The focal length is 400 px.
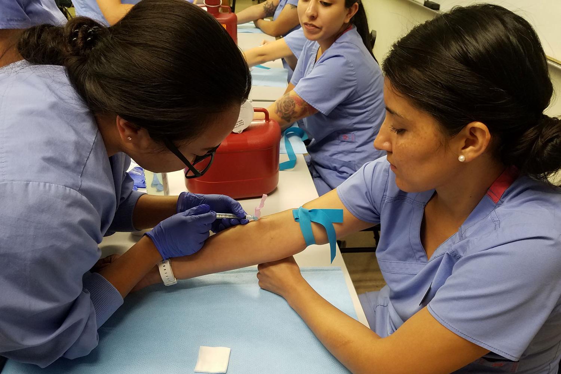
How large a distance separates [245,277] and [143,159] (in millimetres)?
401

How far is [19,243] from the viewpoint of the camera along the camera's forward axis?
2.01 feet

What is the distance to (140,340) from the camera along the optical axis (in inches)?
33.4

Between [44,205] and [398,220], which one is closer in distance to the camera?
[44,205]

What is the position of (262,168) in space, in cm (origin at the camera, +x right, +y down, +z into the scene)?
(-6, -6, 130)

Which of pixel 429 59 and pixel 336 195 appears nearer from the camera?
pixel 429 59

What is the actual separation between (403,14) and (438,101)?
9.31 feet

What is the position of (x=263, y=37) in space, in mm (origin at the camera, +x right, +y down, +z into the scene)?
(-128, -1097, 2943)

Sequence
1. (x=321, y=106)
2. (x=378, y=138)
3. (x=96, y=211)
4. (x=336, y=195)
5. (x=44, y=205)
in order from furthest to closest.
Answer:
(x=321, y=106) → (x=336, y=195) → (x=378, y=138) → (x=96, y=211) → (x=44, y=205)

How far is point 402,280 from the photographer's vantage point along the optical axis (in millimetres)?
981

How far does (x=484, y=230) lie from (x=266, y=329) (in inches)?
19.9

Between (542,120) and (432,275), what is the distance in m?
0.39

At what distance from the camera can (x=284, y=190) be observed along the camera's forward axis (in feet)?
4.62

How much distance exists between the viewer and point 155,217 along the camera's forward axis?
3.82ft

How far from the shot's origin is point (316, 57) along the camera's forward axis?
1.90 meters

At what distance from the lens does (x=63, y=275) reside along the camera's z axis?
686mm

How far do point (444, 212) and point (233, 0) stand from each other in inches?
157

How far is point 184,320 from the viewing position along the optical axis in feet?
2.95

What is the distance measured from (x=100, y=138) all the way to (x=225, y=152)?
478 mm

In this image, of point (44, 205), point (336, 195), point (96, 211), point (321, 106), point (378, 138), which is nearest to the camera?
point (44, 205)

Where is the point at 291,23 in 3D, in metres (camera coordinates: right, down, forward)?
(0.08, -1.17, 2.87)

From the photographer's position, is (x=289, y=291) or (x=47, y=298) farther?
(x=289, y=291)

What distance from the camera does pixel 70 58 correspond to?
0.80 metres
